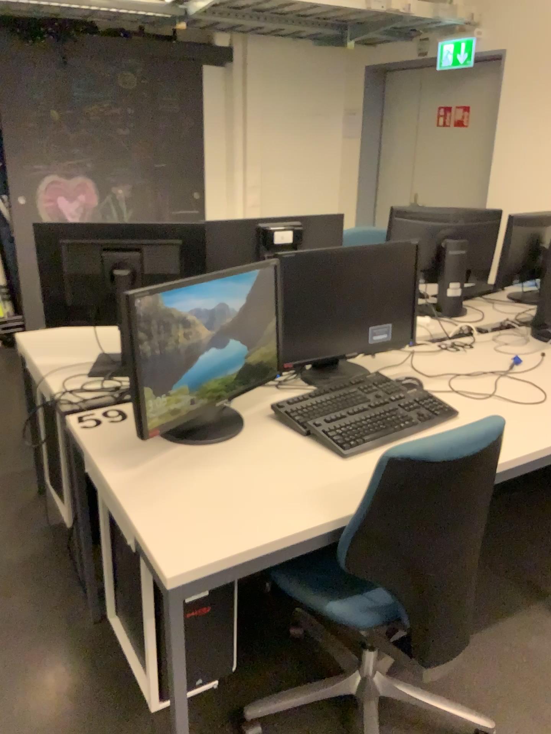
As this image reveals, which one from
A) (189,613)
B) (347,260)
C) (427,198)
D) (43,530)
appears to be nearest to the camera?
(189,613)

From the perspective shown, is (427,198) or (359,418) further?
(427,198)

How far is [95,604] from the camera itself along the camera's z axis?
2.04m

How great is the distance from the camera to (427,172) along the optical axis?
469 cm

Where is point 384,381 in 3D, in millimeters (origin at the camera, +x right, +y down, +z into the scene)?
(351, 71, 1970)

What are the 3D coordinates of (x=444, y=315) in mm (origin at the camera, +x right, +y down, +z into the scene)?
(770, -197, 2791)

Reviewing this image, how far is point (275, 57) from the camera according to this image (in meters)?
4.77

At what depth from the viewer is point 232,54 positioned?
4594mm

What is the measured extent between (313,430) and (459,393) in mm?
588

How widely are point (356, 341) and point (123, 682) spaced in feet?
4.09

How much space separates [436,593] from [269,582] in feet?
1.64

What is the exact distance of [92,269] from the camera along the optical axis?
6.70 ft

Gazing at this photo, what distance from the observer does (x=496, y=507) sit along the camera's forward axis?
2.66 m

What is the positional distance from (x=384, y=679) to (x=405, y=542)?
24.4 inches

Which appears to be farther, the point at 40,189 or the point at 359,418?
the point at 40,189

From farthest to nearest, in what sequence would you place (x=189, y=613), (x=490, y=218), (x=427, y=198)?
1. (x=427, y=198)
2. (x=490, y=218)
3. (x=189, y=613)

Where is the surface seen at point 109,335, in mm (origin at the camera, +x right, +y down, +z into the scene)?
(-625, -89, 2336)

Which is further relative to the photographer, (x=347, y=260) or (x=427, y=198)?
(x=427, y=198)

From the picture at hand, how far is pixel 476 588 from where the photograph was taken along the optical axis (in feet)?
7.26

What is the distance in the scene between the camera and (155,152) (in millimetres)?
4570

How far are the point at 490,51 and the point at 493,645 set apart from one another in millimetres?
3501

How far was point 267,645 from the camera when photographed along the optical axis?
75.4 inches

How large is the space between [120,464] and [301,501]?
0.47 meters
